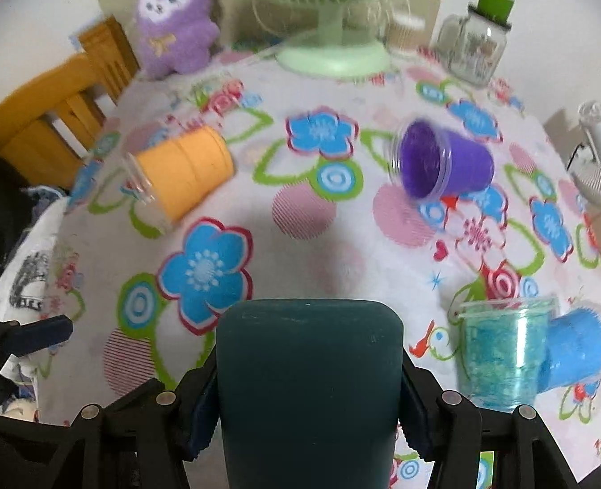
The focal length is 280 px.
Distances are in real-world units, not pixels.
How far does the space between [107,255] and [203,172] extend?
13.2 cm

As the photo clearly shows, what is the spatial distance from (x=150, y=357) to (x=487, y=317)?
0.248 metres

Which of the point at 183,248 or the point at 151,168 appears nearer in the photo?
the point at 151,168

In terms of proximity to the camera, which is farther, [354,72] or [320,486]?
[354,72]

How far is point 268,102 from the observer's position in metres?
0.301

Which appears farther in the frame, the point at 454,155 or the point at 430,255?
the point at 430,255

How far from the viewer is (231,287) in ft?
0.678

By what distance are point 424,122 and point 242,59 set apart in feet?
1.052

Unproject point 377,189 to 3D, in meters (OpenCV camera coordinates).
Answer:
(0.070, -0.051, 0.241)

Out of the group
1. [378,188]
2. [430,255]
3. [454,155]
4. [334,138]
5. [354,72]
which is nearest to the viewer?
[454,155]

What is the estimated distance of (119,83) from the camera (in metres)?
0.382

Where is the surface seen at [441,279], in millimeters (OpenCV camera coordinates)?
(115, 27, 203)

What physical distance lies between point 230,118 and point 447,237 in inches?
10.39

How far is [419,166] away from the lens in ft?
0.757

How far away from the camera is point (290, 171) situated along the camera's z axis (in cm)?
25.2

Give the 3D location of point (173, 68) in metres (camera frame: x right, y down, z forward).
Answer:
(-0.204, -0.289, 0.344)

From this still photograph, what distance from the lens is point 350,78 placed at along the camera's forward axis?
32.3 centimetres

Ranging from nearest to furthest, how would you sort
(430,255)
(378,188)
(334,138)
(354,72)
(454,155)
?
(454,155) → (430,255) → (378,188) → (334,138) → (354,72)

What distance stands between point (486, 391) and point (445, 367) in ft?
0.150

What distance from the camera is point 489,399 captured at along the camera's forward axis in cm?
12.5

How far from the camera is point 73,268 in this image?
8.65 inches

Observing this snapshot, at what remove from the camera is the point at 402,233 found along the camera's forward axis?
22.1 cm

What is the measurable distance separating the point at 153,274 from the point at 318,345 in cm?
19.1
